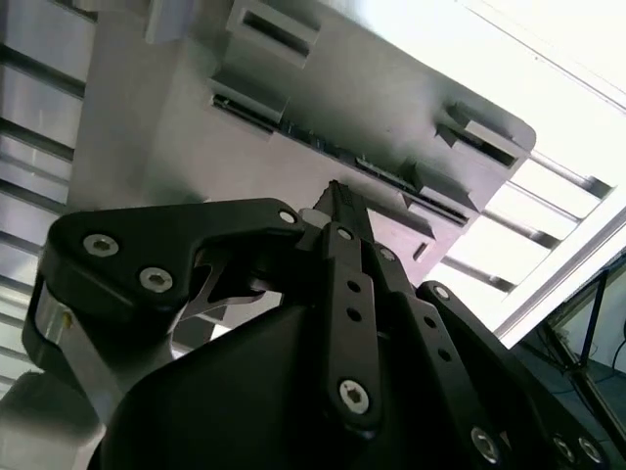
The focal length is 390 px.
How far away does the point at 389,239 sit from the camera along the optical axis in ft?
0.727

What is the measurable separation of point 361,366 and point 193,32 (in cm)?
16.7

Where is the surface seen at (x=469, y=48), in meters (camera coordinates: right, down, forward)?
(0.074, -0.085, 0.179)

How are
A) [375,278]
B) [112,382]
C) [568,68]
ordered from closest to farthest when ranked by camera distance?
[112,382] → [375,278] → [568,68]

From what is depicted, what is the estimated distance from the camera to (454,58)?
0.181m

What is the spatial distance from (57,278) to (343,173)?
0.513 ft

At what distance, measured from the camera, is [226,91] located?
16.6 centimetres

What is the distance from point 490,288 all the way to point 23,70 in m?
0.297

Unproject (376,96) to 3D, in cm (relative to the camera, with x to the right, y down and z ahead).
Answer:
(3.1, -6.5, 18.7)

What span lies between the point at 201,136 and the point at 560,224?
0.695 ft

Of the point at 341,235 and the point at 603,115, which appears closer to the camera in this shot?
the point at 341,235

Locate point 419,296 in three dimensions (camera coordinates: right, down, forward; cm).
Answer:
(3.4, 2.0, 12.3)

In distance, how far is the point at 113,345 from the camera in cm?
7.2

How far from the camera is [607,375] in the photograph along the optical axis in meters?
1.375

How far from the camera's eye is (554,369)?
1.474 m

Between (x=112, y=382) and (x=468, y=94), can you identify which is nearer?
(x=112, y=382)

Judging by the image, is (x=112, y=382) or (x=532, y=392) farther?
(x=532, y=392)

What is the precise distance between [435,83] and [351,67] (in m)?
0.041

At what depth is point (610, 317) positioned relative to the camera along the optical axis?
1171 millimetres

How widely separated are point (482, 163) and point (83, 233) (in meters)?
0.164

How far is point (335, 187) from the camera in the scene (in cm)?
16.8

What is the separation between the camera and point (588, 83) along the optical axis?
0.186m

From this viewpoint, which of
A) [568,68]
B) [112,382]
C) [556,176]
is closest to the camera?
[112,382]
